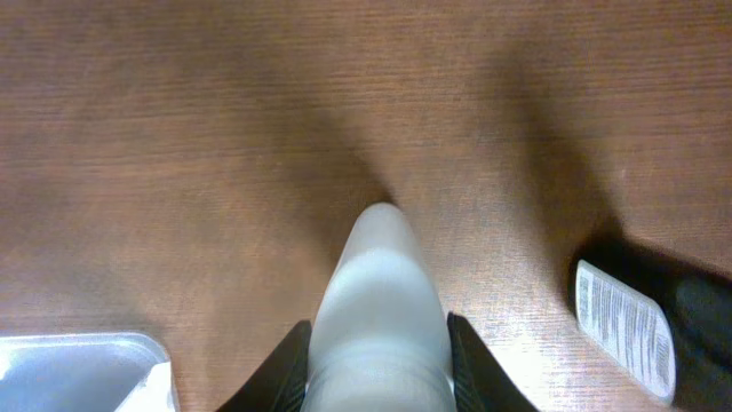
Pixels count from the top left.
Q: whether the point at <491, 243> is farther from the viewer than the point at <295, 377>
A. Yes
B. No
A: A
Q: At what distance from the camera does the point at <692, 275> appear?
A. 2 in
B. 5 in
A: B
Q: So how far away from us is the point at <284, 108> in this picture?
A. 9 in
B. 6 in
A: B
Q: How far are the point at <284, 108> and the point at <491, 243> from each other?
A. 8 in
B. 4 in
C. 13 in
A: B
